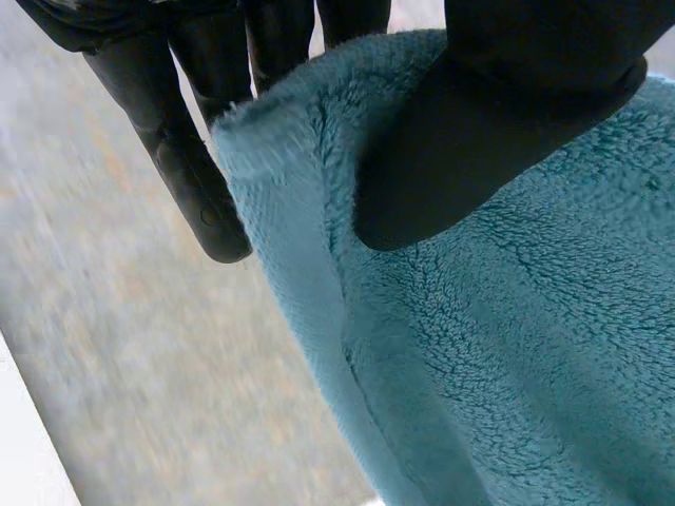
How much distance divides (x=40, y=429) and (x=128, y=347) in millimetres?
138

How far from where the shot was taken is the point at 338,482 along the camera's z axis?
1.871 ft

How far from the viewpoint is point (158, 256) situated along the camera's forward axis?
0.586 metres

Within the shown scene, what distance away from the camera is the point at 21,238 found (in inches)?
22.41

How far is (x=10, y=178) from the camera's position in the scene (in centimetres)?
57.8

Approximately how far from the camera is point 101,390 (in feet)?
1.815

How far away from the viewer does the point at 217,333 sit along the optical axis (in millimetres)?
580

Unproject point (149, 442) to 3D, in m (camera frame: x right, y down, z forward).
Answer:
(-0.254, 0.249, 0.551)

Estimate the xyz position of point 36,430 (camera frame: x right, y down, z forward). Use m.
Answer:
(-0.378, 0.218, 0.514)

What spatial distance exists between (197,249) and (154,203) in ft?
0.300

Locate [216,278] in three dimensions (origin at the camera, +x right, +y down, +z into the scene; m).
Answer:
(-0.174, 0.032, 0.590)

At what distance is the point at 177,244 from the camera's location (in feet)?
1.939

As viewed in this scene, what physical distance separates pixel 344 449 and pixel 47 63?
706 millimetres

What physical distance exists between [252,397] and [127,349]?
18.4 centimetres

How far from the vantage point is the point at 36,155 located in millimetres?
586

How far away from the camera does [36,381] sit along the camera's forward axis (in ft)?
1.791

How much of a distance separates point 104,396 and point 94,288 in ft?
0.486

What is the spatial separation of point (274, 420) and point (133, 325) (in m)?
0.236
